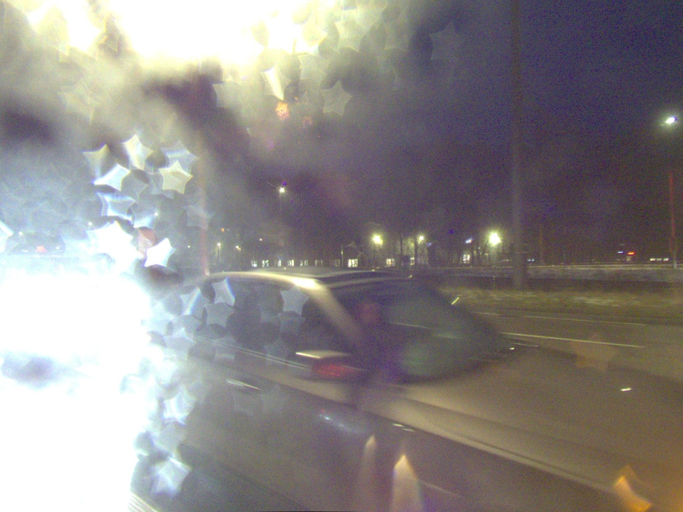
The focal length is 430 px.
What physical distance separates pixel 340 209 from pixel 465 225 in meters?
19.9

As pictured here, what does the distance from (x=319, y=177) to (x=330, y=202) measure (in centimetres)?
391

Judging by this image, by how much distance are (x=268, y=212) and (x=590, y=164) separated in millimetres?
43529

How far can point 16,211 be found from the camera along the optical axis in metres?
23.2

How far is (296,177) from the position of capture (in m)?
62.5

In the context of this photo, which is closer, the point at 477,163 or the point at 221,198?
the point at 477,163

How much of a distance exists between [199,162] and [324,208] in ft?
174

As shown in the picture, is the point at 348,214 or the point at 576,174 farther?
the point at 348,214

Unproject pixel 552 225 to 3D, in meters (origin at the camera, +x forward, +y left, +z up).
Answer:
(49.80, -23.55, 3.30)

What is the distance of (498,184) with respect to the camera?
49.5m

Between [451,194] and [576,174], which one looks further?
[451,194]

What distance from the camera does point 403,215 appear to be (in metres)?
53.8

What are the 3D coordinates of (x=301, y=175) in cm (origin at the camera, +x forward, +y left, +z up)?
(6173, 594, 1144)

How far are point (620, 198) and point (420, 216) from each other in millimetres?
21552

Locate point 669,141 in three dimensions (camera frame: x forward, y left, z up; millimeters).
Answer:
(46928, -33913, 11619)

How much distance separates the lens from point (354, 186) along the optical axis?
6773cm

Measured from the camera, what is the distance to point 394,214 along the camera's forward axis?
62641mm

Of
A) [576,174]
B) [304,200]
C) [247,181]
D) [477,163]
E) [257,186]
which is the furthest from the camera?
[247,181]

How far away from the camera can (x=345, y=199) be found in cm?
6122

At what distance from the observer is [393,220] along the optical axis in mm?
62412

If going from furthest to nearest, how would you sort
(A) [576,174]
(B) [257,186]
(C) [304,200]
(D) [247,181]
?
(D) [247,181]
(B) [257,186]
(C) [304,200]
(A) [576,174]

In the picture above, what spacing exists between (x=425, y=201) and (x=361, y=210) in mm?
10506

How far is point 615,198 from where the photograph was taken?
160ft
